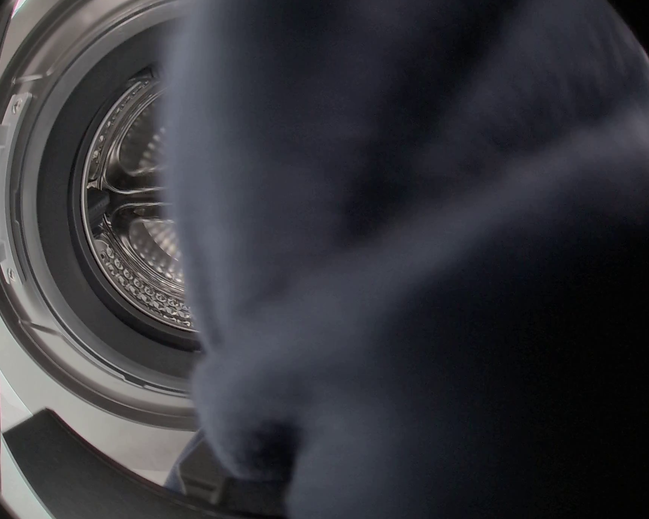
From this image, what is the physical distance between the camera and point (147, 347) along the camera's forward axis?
126mm

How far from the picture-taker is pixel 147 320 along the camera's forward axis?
0.15m

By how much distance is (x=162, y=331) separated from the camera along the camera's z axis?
0.512 feet

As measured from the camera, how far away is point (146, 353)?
0.392 feet

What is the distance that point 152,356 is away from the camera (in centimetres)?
12.4

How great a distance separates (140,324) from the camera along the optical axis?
13.6 centimetres
